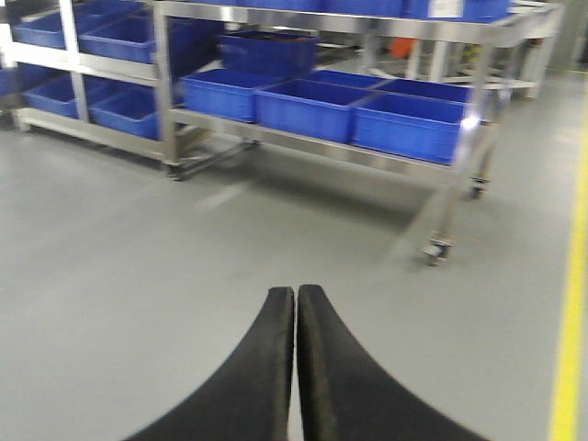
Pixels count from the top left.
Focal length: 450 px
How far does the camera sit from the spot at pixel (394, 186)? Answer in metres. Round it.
about 2.52 metres
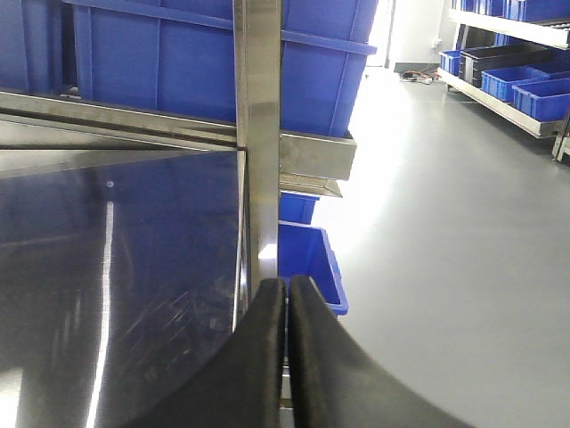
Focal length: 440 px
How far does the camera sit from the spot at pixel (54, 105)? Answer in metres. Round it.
about 0.67 metres
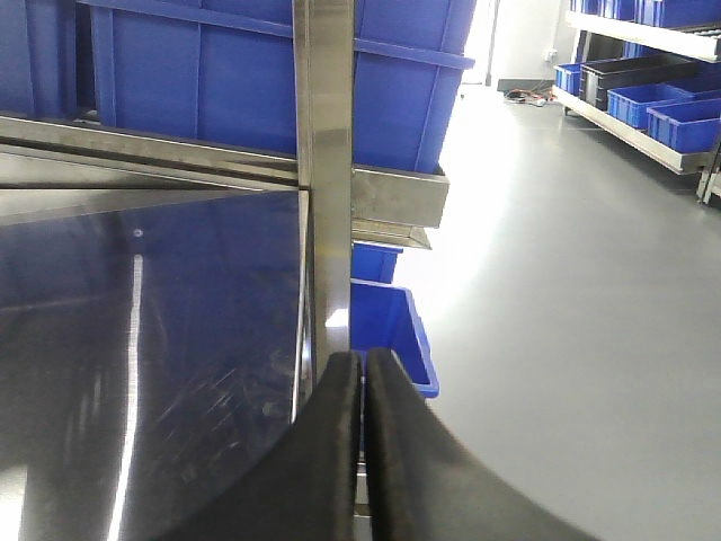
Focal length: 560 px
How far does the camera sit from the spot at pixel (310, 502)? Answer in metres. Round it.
about 0.06 metres
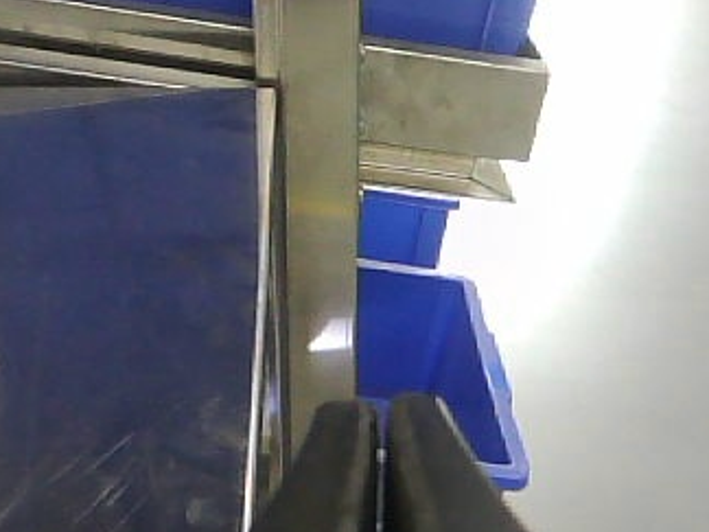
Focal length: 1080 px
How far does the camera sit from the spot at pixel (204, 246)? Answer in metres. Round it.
about 0.49 metres
